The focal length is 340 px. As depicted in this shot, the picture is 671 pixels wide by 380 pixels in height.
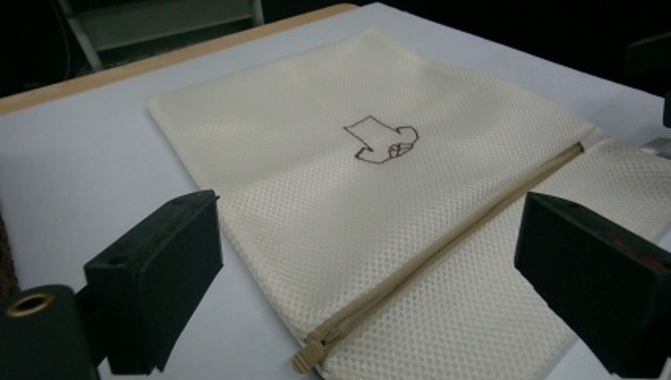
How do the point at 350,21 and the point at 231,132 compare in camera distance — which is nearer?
the point at 231,132

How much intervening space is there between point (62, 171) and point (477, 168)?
325 mm

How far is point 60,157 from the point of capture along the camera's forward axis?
0.944 feet

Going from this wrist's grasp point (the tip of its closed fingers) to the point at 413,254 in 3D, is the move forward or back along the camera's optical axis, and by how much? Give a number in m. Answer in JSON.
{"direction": "forward", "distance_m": 0.089}

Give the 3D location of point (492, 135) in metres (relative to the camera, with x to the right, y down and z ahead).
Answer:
(0.126, -0.044, 0.275)

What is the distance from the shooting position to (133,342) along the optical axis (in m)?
0.063

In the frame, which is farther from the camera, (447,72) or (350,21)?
(350,21)

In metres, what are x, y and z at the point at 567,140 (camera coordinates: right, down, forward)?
(0.187, -0.041, 0.276)

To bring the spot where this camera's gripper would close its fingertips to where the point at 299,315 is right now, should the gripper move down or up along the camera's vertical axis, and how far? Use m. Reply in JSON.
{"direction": "down", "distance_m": 0.059}

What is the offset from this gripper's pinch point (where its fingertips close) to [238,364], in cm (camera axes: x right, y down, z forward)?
(-6.0, 8.2, 6.1)

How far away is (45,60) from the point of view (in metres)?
1.377

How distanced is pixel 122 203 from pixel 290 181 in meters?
0.124

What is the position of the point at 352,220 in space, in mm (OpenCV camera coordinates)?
(11, 20, 227)

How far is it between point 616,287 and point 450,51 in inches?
16.50

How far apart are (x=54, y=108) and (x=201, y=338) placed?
30.5 centimetres

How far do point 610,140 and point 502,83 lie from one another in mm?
103

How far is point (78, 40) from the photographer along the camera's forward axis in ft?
4.321

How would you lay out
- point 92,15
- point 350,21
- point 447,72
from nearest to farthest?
point 447,72 < point 350,21 < point 92,15

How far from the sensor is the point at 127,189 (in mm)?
262

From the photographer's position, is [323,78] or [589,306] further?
[323,78]

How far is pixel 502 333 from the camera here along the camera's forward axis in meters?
0.182

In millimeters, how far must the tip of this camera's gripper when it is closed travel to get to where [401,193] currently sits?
128

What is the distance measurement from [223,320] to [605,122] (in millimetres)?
372

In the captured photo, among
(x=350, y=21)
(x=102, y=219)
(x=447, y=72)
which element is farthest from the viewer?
(x=350, y=21)

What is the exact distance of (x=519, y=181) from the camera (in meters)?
0.247

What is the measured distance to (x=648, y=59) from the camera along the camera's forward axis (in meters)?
0.253

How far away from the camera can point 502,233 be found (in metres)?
0.224
